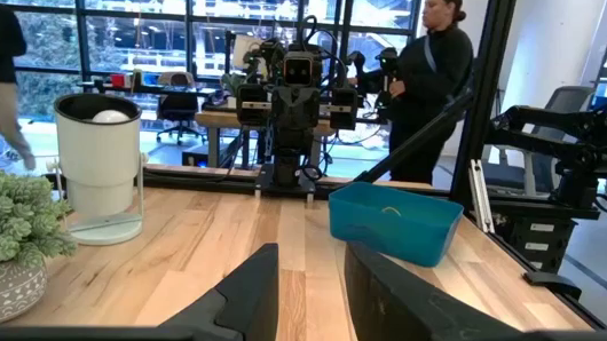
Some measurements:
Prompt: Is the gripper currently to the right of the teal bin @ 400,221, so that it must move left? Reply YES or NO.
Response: NO.

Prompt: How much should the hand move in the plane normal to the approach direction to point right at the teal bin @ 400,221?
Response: Right by 15.5 cm, down by 15.8 cm.

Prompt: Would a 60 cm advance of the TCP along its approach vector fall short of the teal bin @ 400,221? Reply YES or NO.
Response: NO.

